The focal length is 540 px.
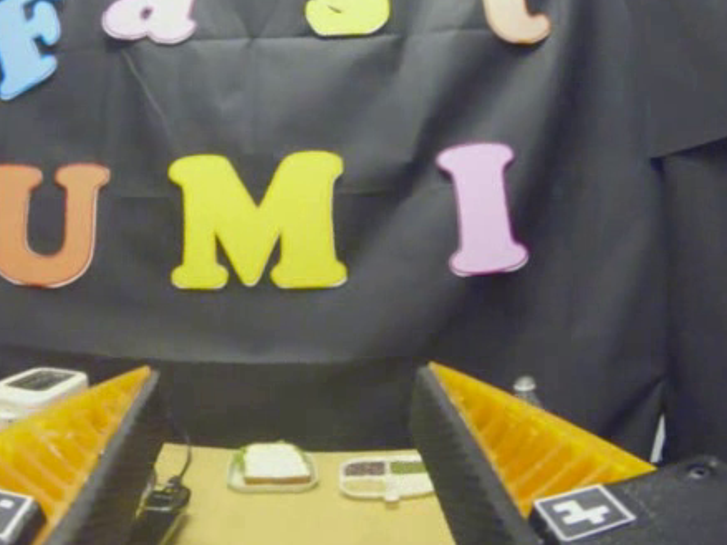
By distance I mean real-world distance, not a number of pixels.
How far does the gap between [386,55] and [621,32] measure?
655 millimetres

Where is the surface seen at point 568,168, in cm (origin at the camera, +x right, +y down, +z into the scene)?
(47.9, -24.9, 114.4)

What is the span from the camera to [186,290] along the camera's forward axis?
3.554ft

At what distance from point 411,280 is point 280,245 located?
0.935ft

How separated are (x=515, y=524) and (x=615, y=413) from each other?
1.179m

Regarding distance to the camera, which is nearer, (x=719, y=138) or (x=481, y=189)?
(x=719, y=138)

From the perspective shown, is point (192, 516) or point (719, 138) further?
point (719, 138)

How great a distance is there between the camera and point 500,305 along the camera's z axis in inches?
44.50

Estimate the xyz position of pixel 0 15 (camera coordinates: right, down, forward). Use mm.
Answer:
(-915, -704, 968)

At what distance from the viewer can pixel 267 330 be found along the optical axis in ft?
3.590

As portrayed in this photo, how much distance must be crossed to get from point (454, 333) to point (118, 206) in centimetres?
78.2

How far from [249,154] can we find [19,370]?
2.498 ft

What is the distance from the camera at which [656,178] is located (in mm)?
1114

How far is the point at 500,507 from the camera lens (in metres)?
0.095

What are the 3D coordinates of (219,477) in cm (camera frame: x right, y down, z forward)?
(-22.8, 41.3, 83.9)

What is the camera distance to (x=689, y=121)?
965mm

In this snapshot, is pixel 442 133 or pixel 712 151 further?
pixel 442 133

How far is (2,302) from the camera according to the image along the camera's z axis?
0.991 m

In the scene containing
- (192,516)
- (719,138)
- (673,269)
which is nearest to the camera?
(192,516)

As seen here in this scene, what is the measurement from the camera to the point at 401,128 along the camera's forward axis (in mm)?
1125

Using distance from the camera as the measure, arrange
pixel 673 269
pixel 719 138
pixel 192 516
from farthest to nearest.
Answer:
pixel 673 269 > pixel 719 138 > pixel 192 516

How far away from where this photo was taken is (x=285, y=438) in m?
1.097

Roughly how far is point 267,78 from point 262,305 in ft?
1.882
